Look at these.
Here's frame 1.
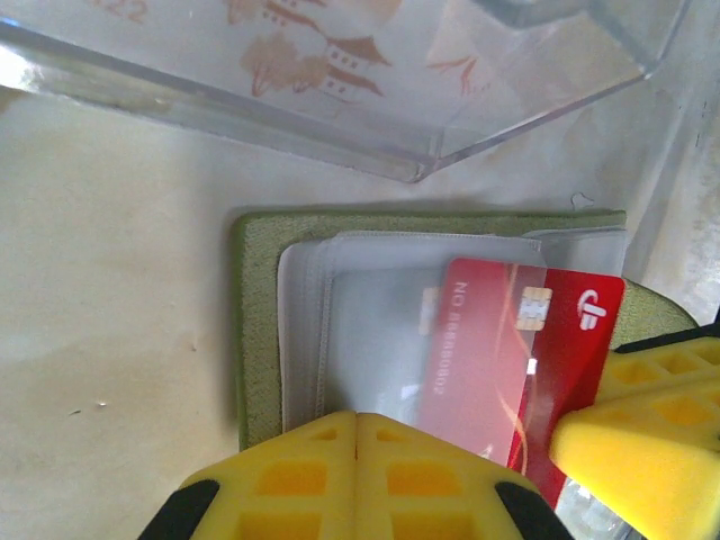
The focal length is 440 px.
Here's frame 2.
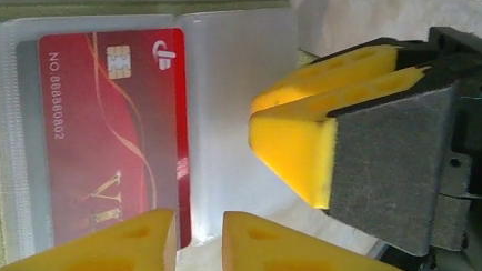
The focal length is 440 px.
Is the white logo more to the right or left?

Left

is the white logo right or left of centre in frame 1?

Right

